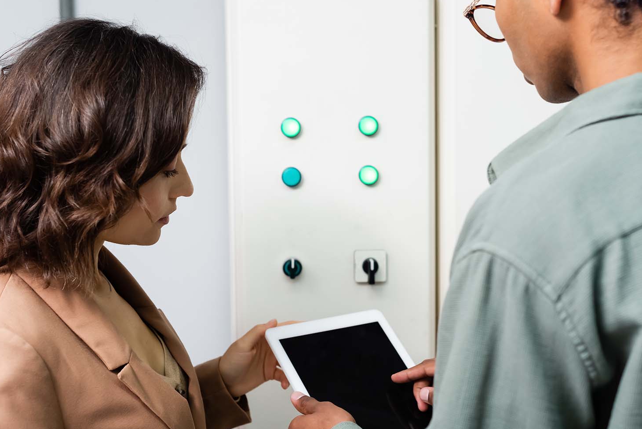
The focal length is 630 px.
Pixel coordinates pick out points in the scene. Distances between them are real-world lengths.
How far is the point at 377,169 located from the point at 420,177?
0.30 feet

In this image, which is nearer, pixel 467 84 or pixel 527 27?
pixel 527 27

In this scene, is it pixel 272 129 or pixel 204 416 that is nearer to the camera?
pixel 204 416

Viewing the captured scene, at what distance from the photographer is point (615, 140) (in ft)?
1.71

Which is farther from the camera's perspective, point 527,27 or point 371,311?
point 371,311

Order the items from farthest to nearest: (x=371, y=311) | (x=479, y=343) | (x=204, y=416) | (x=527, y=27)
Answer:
(x=371, y=311)
(x=204, y=416)
(x=527, y=27)
(x=479, y=343)

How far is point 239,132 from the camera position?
4.23 feet

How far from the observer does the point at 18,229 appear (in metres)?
0.80

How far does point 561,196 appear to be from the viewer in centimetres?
50

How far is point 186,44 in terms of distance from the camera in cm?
157

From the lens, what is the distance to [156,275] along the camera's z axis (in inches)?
64.7

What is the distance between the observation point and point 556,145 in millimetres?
554

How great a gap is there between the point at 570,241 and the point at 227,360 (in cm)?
82

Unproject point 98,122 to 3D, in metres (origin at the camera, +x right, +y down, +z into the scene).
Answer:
(-0.28, -0.12, 0.79)

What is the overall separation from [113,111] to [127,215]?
0.52 ft

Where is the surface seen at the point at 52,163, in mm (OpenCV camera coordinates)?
(-340, -64, 792)

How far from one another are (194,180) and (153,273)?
271mm

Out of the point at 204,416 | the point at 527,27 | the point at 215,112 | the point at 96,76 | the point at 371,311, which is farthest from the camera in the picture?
the point at 215,112

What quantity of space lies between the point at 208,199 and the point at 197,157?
11cm

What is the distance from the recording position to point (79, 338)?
80 centimetres

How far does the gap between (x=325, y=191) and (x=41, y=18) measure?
844 millimetres

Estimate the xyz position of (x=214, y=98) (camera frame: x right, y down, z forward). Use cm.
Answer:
(-27, -29, 159)

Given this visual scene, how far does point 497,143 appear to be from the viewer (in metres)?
1.30
